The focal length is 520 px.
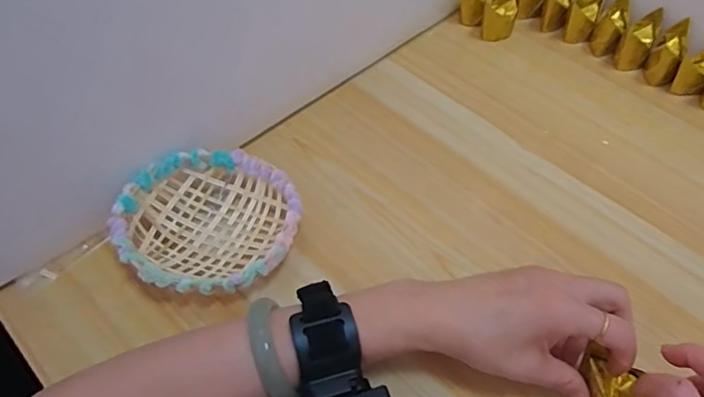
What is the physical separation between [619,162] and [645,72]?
0.13 metres

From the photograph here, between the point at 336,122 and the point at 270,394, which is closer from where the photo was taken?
the point at 270,394

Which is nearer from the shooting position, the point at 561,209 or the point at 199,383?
the point at 199,383

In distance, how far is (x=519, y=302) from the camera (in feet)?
0.91

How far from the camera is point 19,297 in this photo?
1.301ft

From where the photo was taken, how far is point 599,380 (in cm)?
29.3

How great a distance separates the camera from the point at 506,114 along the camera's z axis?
18.82 inches

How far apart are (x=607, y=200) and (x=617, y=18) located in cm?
23.1

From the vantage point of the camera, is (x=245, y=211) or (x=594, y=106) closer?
(x=245, y=211)

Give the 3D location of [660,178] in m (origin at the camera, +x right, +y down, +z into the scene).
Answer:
(0.265, -0.018, 0.419)

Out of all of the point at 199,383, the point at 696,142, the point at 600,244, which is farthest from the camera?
the point at 696,142

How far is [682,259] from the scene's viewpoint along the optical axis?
14.63 inches

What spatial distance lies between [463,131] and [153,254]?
27.4 cm

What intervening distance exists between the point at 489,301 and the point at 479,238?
11.5 centimetres

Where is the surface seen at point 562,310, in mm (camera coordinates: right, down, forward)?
(117, 62, 272)

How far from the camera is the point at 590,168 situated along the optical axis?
43.3cm

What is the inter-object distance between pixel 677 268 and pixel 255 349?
0.31 meters

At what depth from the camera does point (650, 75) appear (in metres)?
0.49

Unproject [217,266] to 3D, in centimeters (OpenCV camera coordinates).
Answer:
(-9.7, 5.1, 39.1)

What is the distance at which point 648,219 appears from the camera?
0.40 metres

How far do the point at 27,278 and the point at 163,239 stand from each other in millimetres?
97

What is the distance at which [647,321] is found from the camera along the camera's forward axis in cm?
34.3

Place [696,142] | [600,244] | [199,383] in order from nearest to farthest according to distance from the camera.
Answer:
[199,383] < [600,244] < [696,142]
